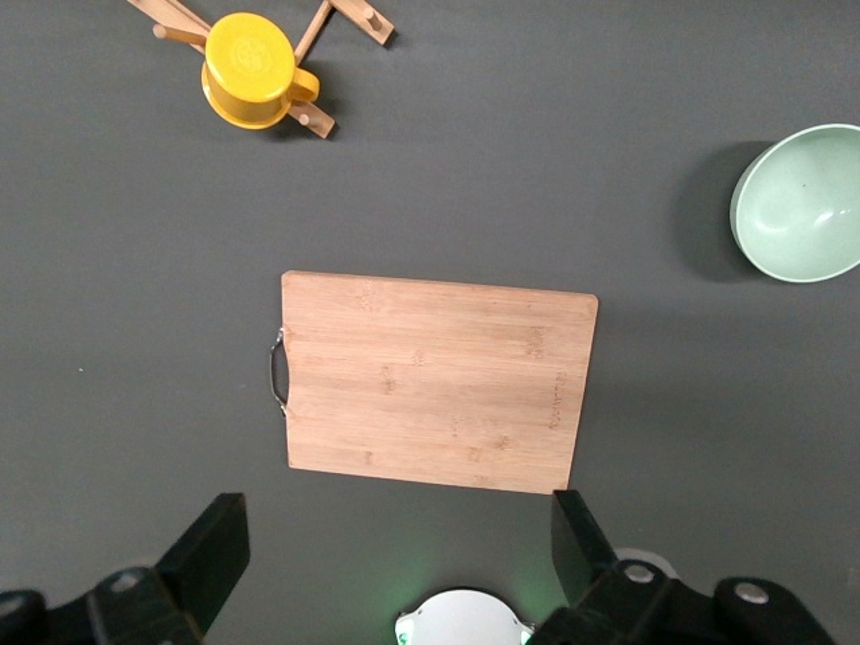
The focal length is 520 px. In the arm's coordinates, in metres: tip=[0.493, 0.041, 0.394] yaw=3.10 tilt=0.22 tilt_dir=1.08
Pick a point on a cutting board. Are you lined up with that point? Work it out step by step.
Cutting board: pixel (437, 383)
Where the gripper would land: (460, 279)
Offset right in the picture ≈ -0.025 m
Offset up in the picture ≈ -0.113 m
Picture right, in the arm's axes = (cos(yaw), sin(yaw)) = (cos(3.10), sin(3.10)) = (-0.999, 0.042)
Picture up, in the arm's axes = (-sin(yaw), cos(yaw)) = (-0.042, -0.999)
Move = offset right × picture right + offset up × picture up = -0.025 × (-0.999, 0.042) + (-0.113) × (-0.042, -0.999) = (0.030, 0.112) m
Goal = tip + move = (0.493, 0.041) + (0.030, 0.112) = (0.523, 0.153) m
Length of the move = √(0.030² + 0.112²) = 0.116 m
Lined up (within 0.02 m)? 0.116 ≥ 0.02, so no
